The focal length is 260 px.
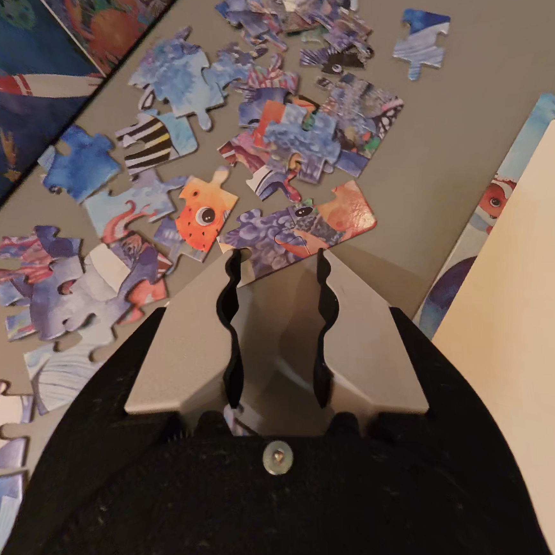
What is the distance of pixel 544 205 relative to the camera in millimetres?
156

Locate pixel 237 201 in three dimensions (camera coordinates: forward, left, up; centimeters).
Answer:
(16.1, 2.5, 4.6)

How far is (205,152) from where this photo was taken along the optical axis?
169 millimetres

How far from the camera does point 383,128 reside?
170 mm

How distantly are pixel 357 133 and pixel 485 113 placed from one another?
0.088m

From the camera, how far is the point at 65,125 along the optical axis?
175mm

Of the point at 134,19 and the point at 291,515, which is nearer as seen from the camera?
the point at 291,515

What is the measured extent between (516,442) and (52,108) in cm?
32.6

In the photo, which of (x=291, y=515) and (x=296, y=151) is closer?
(x=291, y=515)

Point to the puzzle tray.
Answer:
(495, 200)

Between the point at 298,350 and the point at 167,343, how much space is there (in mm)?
79

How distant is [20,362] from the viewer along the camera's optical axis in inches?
5.58

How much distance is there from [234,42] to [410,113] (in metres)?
0.133

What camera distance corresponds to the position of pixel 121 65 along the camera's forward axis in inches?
7.35

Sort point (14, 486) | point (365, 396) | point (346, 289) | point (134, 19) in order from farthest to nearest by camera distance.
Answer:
point (134, 19) → point (14, 486) → point (346, 289) → point (365, 396)

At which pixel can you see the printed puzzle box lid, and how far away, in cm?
[25, 74], 15.1 cm

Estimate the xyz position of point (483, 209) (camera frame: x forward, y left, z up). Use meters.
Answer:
(0.156, -0.127, 0.041)

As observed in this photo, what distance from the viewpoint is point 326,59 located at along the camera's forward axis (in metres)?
0.183

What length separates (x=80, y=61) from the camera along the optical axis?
16.7 cm
